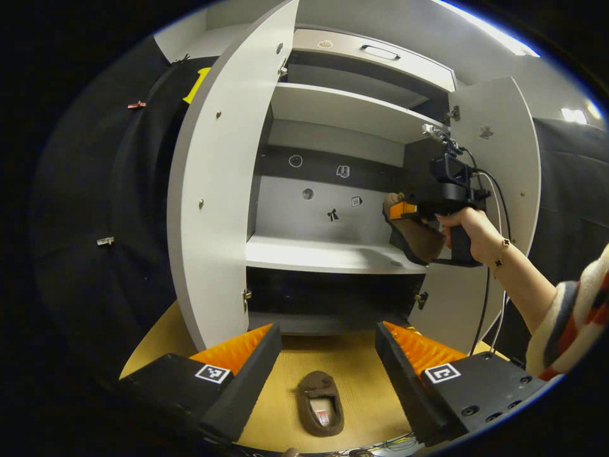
1. Say the depth of the shoe cabinet at column 329, row 254. [centimetres]
52.2
2. For this image, determine the depth of the wooden floor at column 361, row 374. [centimetres]
38.9
3. How far does point column 493, row 204 lie from the point of view of this shot (centimetres)?
26.0
4. In this picture, how far from the camera is point column 291, row 177 (centimetres)?
66.3
